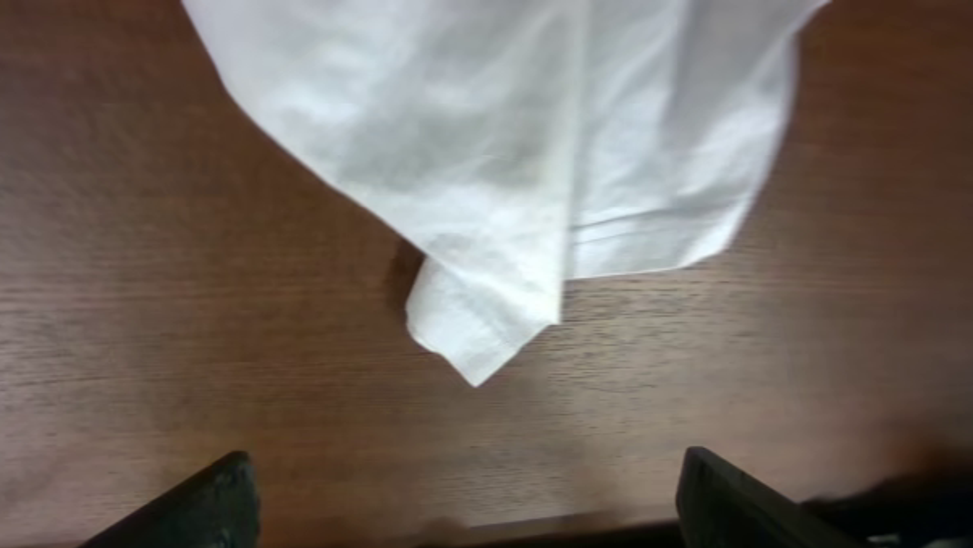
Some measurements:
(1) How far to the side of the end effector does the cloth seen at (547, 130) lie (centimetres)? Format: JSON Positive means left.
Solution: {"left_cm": -2.4}
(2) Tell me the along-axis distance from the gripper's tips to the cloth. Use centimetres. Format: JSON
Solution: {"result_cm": 10.1}
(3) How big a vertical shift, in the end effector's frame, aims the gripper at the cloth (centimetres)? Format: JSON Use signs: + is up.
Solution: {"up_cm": 4.5}
